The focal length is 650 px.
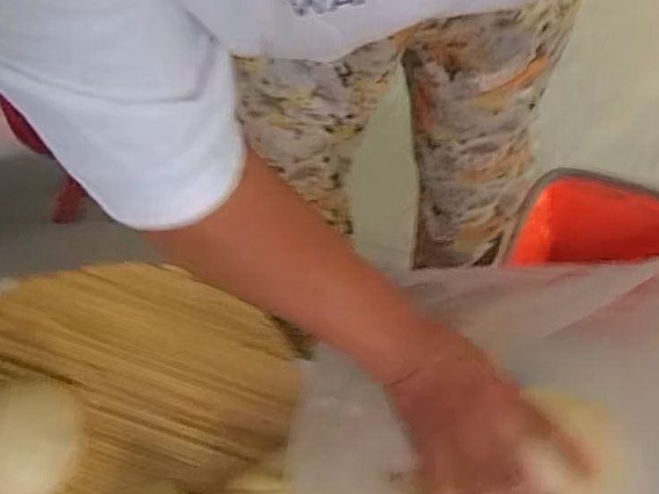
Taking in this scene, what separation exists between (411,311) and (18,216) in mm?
1213

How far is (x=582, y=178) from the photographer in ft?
2.903

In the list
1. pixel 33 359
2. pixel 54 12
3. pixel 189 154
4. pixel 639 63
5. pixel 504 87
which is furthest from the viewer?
pixel 639 63

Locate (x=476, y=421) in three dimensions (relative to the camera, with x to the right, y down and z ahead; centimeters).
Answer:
(9.8, 11.1, 41.5)

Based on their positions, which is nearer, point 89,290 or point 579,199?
point 89,290

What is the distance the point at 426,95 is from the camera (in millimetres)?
676

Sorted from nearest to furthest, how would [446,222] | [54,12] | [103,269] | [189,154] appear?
[54,12], [189,154], [103,269], [446,222]

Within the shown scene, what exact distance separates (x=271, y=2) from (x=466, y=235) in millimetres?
591

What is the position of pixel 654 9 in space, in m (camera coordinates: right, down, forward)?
(0.661, -0.481, 1.183)

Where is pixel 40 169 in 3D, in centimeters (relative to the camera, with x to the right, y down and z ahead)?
(-58.6, -17.0, 147.6)

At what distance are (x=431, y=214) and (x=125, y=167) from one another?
1.935 ft

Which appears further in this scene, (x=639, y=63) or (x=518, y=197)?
(x=639, y=63)

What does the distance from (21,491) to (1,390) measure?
3.90 inches

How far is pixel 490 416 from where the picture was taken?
0.416m

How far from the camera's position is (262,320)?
66.3cm

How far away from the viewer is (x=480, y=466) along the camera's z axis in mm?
407

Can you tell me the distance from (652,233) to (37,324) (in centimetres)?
71.1

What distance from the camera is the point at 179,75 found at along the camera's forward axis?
0.972 feet

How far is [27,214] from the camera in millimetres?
1458

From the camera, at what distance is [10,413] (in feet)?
2.058

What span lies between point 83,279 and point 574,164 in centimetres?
92.8

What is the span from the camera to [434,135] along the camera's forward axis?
688mm

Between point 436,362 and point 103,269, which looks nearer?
point 436,362
